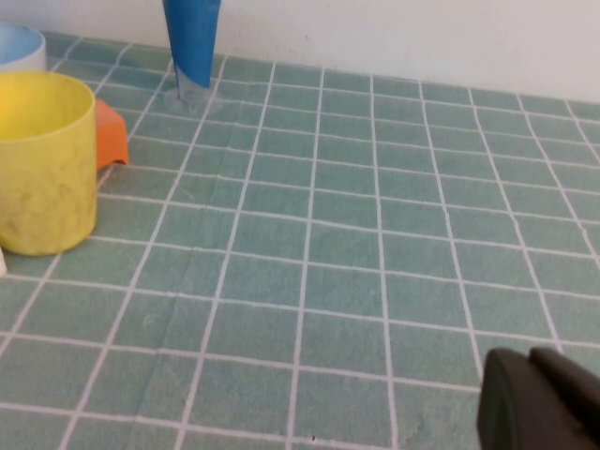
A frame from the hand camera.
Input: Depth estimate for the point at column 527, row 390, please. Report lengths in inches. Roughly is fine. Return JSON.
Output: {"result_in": 4}
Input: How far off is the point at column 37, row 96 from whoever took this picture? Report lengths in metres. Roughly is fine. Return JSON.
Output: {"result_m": 0.34}
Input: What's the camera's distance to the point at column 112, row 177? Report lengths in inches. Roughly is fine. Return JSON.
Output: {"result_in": 16}
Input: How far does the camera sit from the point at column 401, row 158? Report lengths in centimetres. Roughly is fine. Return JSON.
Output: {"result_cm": 46}
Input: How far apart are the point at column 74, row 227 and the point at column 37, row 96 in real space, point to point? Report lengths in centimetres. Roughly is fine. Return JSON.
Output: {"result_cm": 8}
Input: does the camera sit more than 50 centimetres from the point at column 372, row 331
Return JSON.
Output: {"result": false}
